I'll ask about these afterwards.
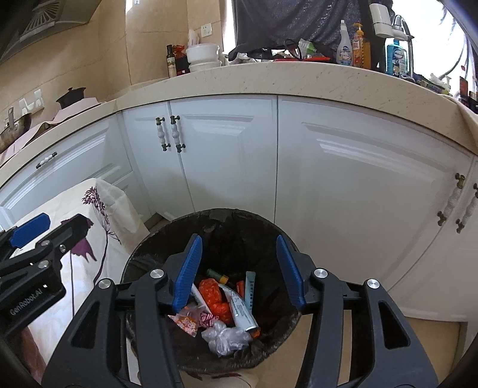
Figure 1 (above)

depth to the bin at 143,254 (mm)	273
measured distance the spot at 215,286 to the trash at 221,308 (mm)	43
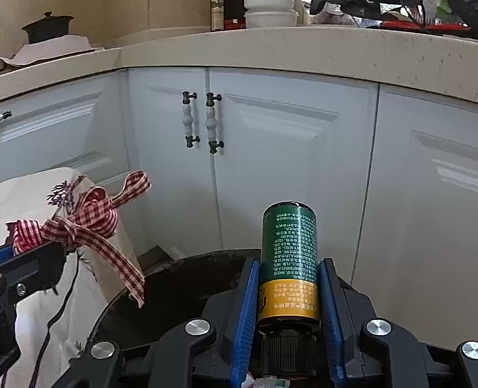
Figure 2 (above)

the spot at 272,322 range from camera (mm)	102
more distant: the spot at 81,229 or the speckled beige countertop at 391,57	speckled beige countertop at 391,57
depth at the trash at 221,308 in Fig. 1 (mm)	290
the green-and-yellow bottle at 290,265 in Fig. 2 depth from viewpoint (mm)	112
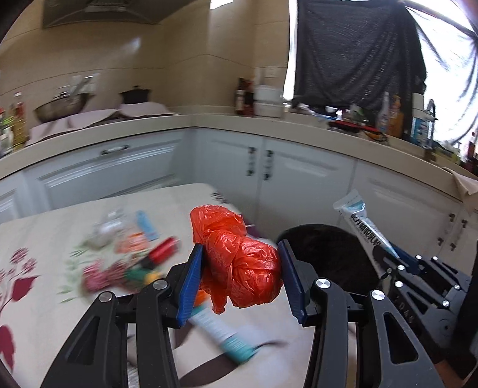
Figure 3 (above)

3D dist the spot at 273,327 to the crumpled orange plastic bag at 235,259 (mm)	140
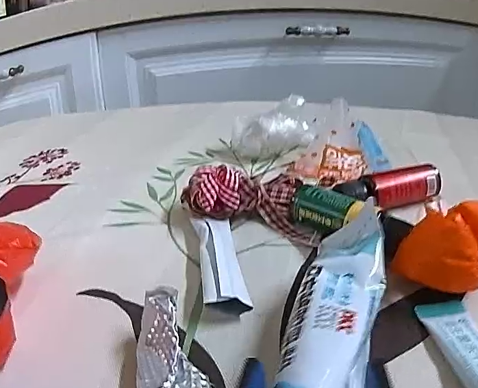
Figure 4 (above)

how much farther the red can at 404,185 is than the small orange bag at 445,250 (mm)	87
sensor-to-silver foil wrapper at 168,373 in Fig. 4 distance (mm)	130
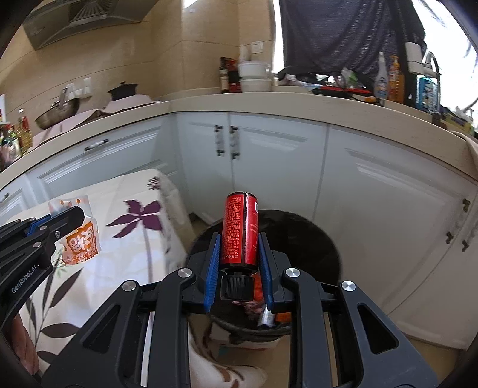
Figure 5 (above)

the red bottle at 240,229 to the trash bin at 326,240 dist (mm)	273
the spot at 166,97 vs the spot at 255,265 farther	spot at 166,97
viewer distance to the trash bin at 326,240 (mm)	316
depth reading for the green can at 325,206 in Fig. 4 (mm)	220
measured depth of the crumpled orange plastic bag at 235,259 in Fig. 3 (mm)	101
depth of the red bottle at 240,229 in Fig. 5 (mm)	111
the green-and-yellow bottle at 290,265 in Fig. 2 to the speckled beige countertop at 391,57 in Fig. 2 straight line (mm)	284
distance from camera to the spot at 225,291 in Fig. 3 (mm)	99
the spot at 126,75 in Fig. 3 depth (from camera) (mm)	933
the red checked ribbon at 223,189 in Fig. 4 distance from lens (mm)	237
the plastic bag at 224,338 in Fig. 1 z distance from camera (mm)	208
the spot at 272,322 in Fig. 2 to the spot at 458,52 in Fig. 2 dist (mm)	297
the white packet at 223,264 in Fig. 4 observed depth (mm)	188
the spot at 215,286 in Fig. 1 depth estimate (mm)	316
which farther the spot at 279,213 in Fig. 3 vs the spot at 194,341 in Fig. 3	spot at 279,213 in Fig. 3
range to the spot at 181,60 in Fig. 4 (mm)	738
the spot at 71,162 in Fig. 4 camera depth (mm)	387
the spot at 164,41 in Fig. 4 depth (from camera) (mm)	717
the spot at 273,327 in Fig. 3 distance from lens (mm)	174
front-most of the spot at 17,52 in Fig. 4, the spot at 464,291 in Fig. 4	spot at 464,291 in Fig. 4
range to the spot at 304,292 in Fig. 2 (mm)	105
